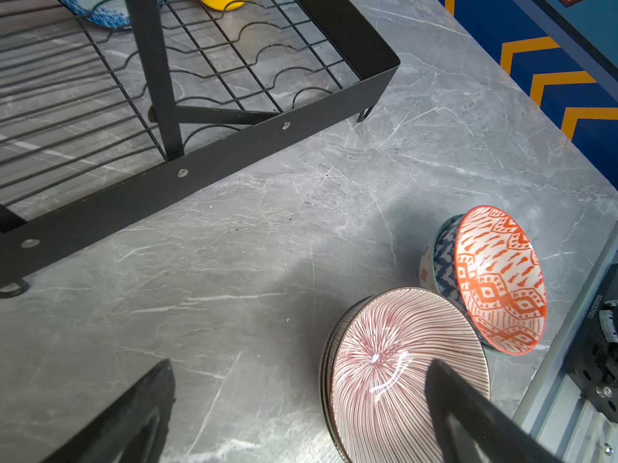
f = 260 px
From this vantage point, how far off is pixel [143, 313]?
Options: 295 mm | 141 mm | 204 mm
204 mm
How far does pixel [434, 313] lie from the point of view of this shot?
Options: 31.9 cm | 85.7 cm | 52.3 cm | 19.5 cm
19.5 cm
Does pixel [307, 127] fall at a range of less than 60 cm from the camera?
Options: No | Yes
Yes
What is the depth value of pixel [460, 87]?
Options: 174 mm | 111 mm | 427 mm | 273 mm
427 mm
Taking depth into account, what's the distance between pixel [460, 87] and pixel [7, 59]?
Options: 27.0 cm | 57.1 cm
57.1 cm
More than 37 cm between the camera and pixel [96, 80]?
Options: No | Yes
No
